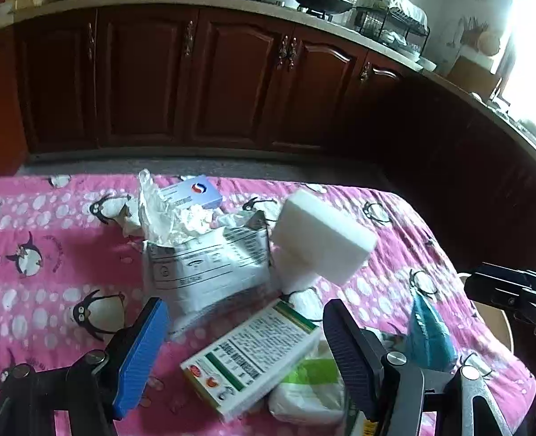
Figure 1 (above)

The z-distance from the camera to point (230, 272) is 201 millimeters.
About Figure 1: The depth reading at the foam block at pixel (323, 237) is 229 millimeters.
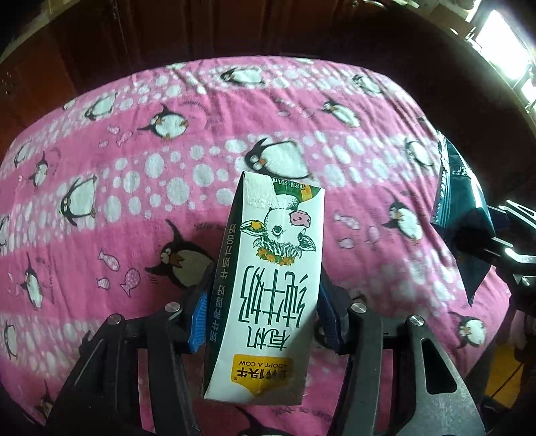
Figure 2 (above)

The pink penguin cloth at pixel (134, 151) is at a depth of 156 millimeters.
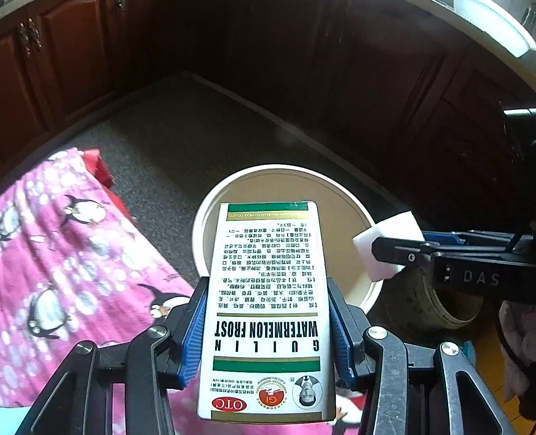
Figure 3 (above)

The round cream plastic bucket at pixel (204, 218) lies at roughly 323 millimeters from the camera.
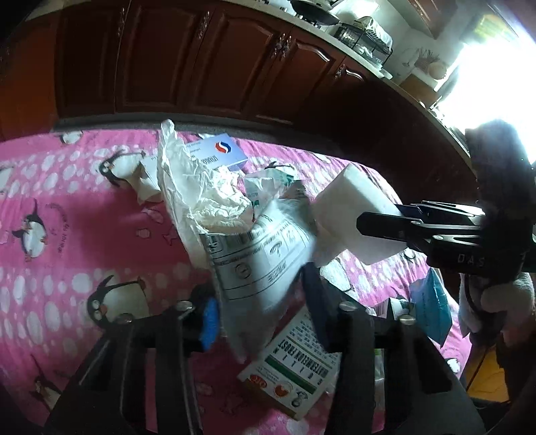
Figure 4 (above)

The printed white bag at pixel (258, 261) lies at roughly 91 millimeters from the camera.
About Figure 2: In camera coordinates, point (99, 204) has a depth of 135 millimeters.
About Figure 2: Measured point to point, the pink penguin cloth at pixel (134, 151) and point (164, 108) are 59 millimeters apart.
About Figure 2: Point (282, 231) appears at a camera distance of 98 millimeters.
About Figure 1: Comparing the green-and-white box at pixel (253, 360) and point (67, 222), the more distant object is point (67, 222).
